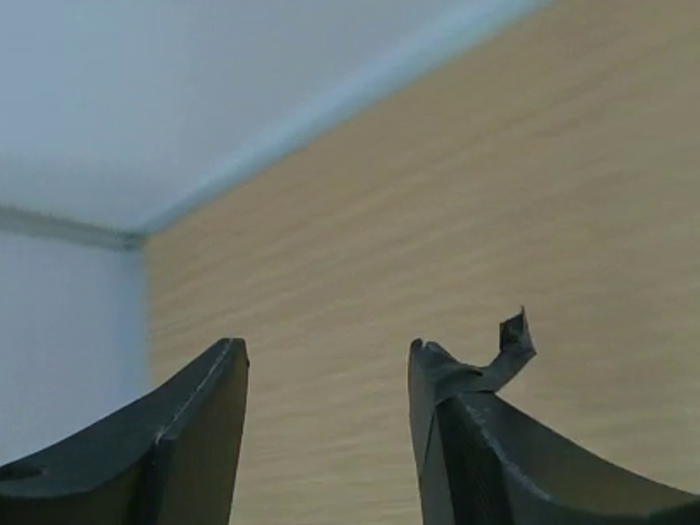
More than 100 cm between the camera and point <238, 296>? No
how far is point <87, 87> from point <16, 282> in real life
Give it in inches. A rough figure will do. 15 in
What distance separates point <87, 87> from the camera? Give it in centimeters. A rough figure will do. 68 cm
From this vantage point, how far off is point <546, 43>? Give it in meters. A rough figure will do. 0.61 m
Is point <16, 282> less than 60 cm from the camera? No
